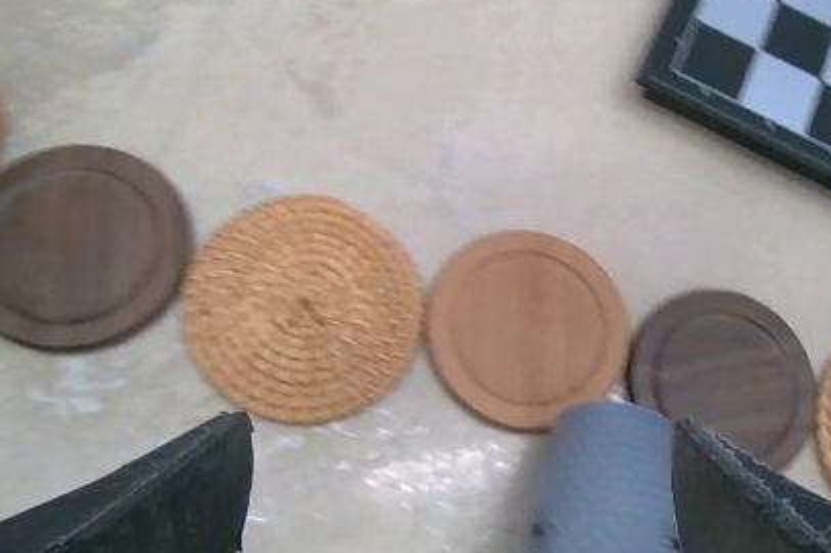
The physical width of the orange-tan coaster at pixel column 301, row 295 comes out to 97 millimeters.
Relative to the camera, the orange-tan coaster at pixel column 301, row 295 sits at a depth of 334 millimeters.
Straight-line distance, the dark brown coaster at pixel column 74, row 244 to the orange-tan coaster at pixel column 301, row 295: 93 millimeters.
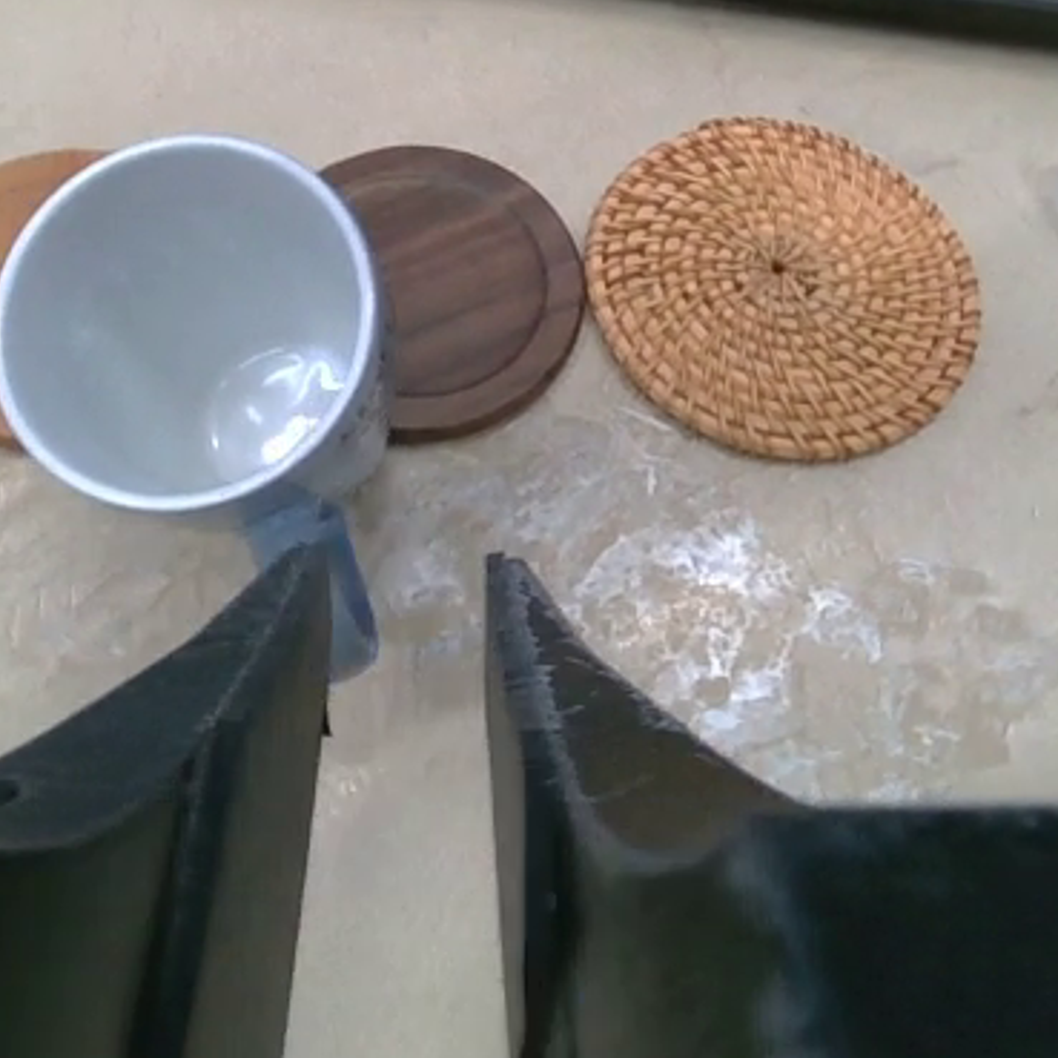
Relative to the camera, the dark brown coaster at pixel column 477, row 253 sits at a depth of 301 millimeters.
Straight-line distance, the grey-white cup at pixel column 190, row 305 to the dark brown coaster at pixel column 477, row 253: 90 millimeters.
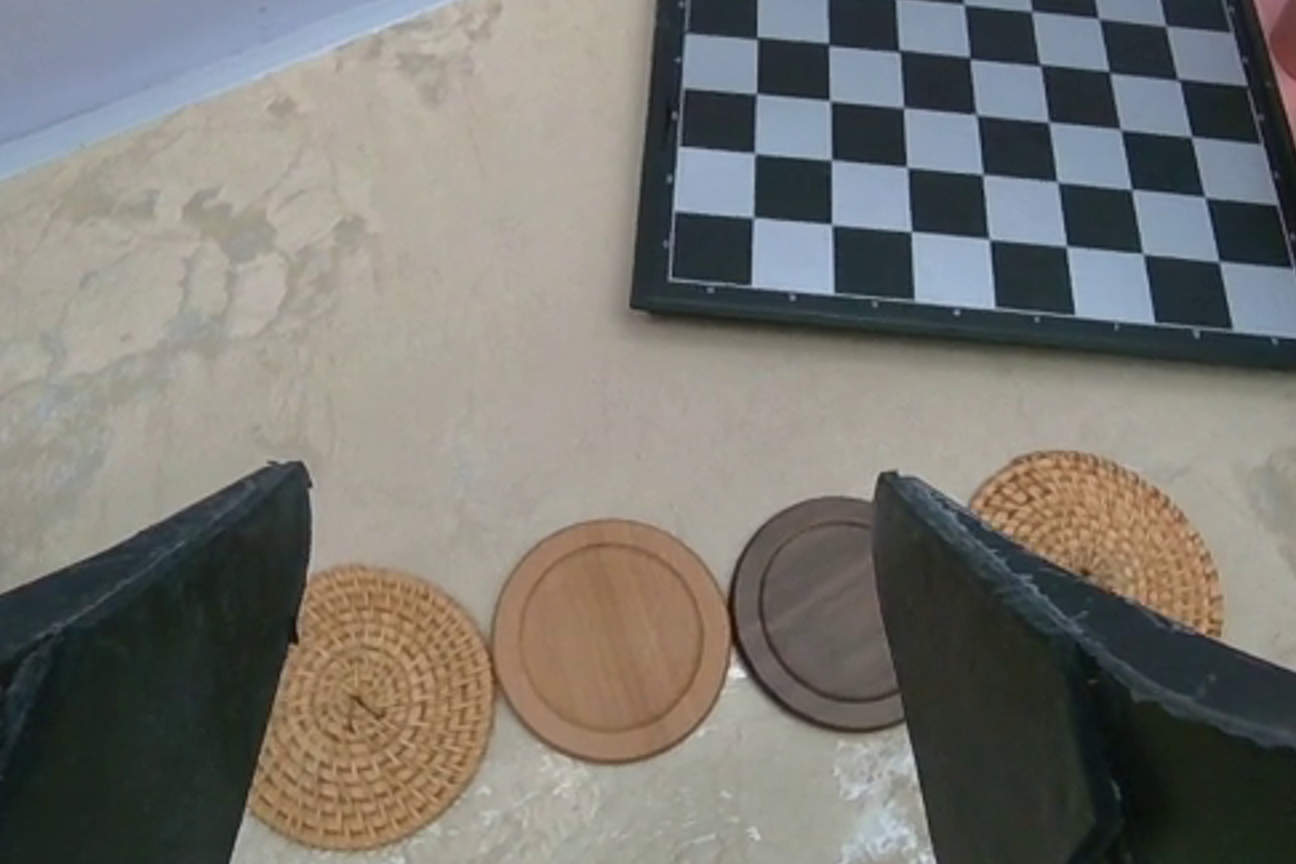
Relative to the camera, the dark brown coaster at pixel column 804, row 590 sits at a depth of 403 millimeters.
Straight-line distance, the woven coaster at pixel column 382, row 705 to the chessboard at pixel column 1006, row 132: 372 millimeters.
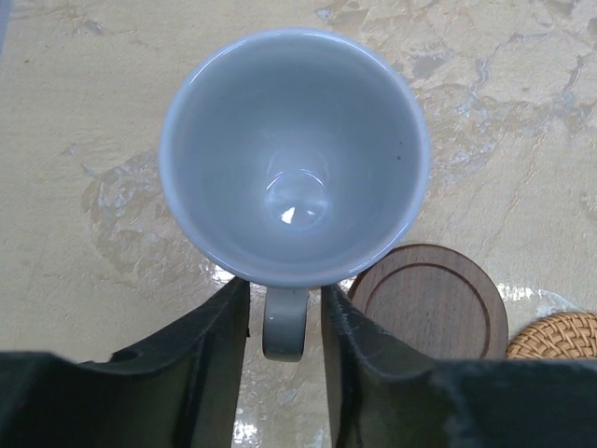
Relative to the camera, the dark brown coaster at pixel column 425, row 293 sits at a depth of 202 millimeters.
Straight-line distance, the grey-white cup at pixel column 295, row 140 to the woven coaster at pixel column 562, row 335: 181 millimeters.
